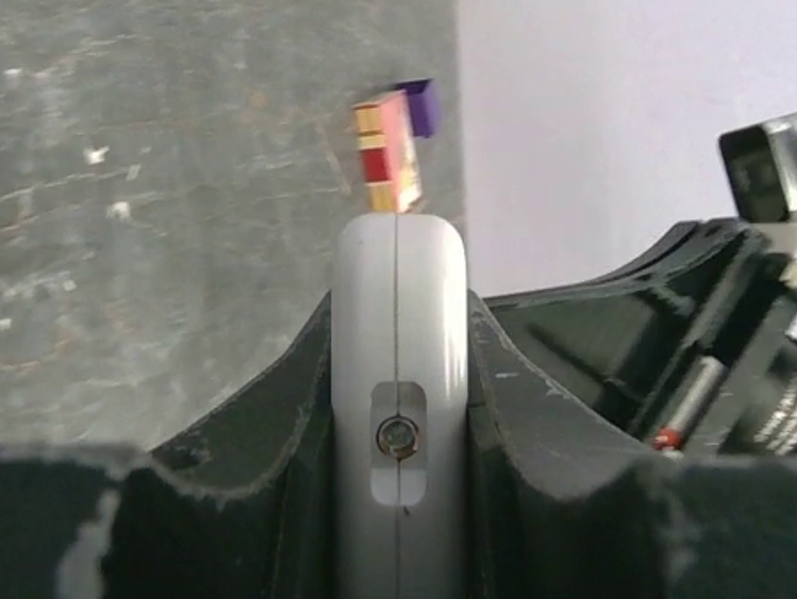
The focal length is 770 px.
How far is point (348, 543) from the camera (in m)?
0.088
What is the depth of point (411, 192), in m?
0.605
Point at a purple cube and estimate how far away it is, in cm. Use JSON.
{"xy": [418, 89], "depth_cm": 64.2}
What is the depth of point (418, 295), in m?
0.092
